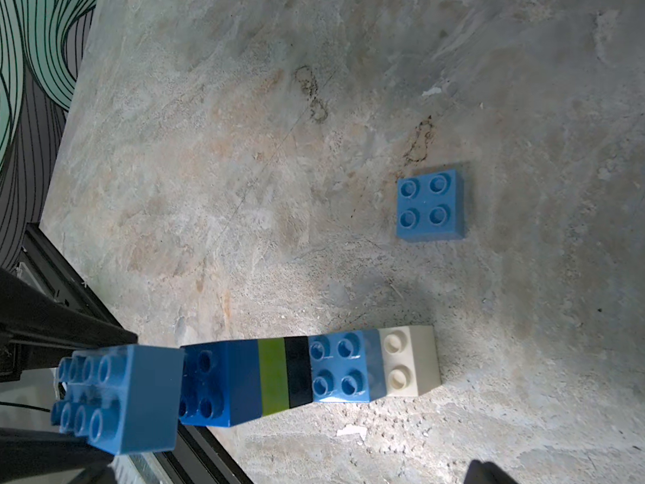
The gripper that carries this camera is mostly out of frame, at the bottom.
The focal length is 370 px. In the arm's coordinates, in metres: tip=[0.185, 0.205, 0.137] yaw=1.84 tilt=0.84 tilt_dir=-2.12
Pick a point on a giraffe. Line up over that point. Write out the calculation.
Giraffe: at (297, 373)
Where the gripper would land: (435, 395)
Error right in the image: about -0.046 m
Error up in the image: about 0.015 m
Image right, in the arm's axes = (cos(yaw), sin(yaw)) = (cos(1.84), sin(1.84)) = (-0.266, 0.964)
Image up, in the arm's axes = (-sin(yaw), cos(yaw)) = (-0.964, -0.266)
Move = error right * image right + error up * image up = -0.046 * (-0.266, 0.964) + 0.015 * (-0.964, -0.266) = (-0.002, -0.048) m
Goal = tip + move = (0.185, 0.205) + (-0.002, -0.048) = (0.183, 0.157) m
Length of the move = sqrt((-0.002)^2 + (-0.048)^2) = 0.048 m
Lined up before the move (within 0.02 m)? 0.048 >= 0.02, so no
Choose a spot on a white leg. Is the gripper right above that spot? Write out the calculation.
White leg: at (407, 361)
Where the gripper would land: (435, 395)
Error right in the image: about -0.003 m
Error up in the image: about 0.020 m
Image right, in the arm's axes = (cos(yaw), sin(yaw)) = (cos(1.84), sin(1.84)) = (-0.266, 0.964)
Image up, in the arm's axes = (-sin(yaw), cos(yaw)) = (-0.964, -0.266)
Move = error right * image right + error up * image up = -0.003 * (-0.266, 0.964) + 0.020 * (-0.964, -0.266) = (-0.018, -0.008) m
Goal = tip + move = (0.185, 0.205) + (-0.018, -0.008) = (0.167, 0.197) m
Length of the move = sqrt((-0.018)^2 + (-0.008)^2) = 0.01970 m
Lined up (within 0.02 m)? 0.01970 < 0.02, so yes
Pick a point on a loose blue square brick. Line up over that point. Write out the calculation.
Loose blue square brick: at (430, 204)
Where the gripper would land: (435, 395)
Error right in the image: about 0.007 m
Error up in the image: about 0.096 m
Image right, in the arm's axes = (cos(yaw), sin(yaw)) = (cos(1.84), sin(1.84)) = (-0.266, 0.964)
Image up, in the arm's axes = (-sin(yaw), cos(yaw)) = (-0.964, -0.266)
Move = error right * image right + error up * image up = 0.007 * (-0.266, 0.964) + 0.096 * (-0.964, -0.266) = (-0.094, -0.019) m
Goal = tip + move = (0.185, 0.205) + (-0.094, -0.019) = (0.091, 0.186) m
Length of the move = sqrt((-0.094)^2 + (-0.019)^2) = 0.096 m
Lined up before the move (within 0.02 m)? 0.096 >= 0.02, so no
